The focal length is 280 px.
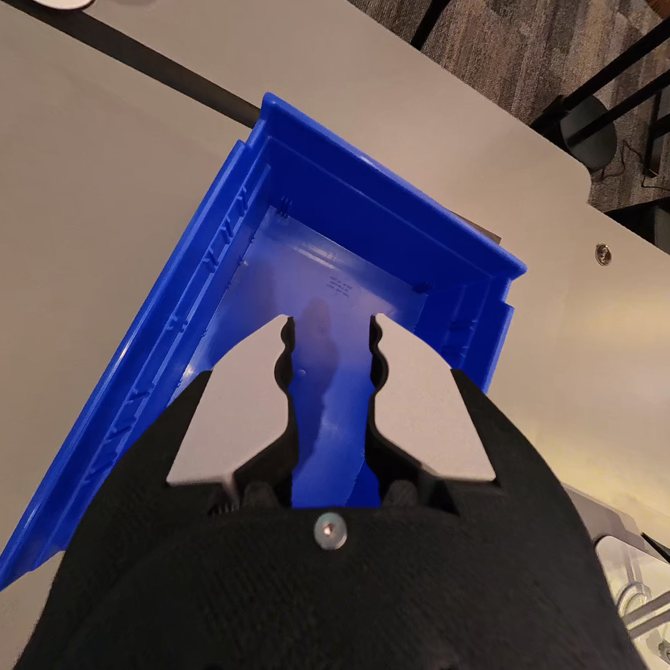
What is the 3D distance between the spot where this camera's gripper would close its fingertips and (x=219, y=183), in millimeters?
98

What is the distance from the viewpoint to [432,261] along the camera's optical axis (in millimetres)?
245

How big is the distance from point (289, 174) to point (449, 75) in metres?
0.270

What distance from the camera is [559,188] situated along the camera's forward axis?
1.205 feet

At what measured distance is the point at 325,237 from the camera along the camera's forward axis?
0.890 feet

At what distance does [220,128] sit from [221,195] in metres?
0.146

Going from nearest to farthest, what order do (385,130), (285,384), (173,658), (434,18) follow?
(173,658)
(285,384)
(385,130)
(434,18)

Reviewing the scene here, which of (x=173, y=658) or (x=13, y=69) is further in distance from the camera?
(x=13, y=69)

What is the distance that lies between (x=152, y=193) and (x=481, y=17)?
1.858 metres

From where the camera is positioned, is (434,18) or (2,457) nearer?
(2,457)

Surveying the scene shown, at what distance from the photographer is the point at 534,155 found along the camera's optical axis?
0.357 metres

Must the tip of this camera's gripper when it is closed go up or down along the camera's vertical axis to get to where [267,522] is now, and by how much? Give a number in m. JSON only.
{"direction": "down", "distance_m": 0.041}

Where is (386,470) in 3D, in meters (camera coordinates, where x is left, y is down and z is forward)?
(-0.013, 0.035, 0.073)

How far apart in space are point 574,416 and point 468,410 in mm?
449

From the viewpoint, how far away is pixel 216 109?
251 mm

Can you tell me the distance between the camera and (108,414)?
146 millimetres

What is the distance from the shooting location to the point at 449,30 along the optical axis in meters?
1.217

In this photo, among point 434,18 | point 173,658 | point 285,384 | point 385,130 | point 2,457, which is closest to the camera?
point 173,658

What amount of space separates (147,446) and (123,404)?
114 millimetres

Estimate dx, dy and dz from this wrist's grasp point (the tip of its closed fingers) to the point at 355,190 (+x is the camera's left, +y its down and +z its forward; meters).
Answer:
(-0.016, -0.098, 0.058)

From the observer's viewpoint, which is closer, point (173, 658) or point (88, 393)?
point (173, 658)

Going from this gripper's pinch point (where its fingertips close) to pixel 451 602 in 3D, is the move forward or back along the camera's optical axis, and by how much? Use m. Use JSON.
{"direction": "back", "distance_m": 0.103}

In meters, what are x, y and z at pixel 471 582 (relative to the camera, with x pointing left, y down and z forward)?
(-0.021, 0.039, 0.044)

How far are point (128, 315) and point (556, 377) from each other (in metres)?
0.506

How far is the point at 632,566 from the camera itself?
41.9cm

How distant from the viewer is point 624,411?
425 mm

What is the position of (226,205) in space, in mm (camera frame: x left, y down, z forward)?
(66, -78, 170)
